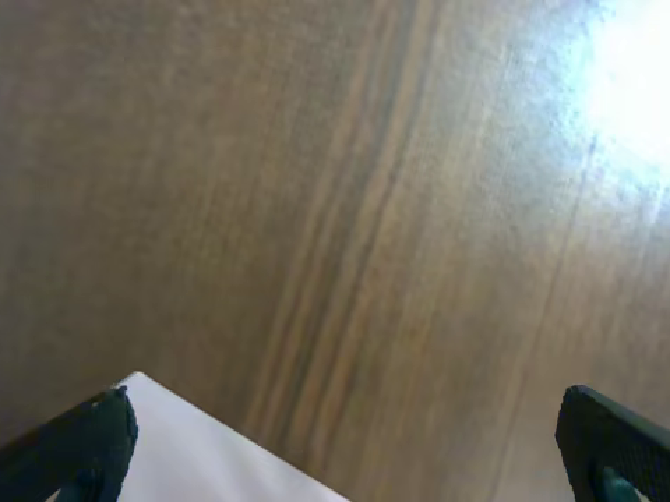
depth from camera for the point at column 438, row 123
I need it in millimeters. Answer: 172 mm.
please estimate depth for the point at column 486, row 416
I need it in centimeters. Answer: It's roughly 17.9 cm from the lens.
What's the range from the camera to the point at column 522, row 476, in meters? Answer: I'd estimate 0.180 m.
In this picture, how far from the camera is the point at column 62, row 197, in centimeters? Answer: Approximately 17.5 cm.
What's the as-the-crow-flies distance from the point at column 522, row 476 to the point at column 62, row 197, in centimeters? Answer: approx 21.2 cm
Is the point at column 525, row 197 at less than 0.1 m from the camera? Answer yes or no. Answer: No.
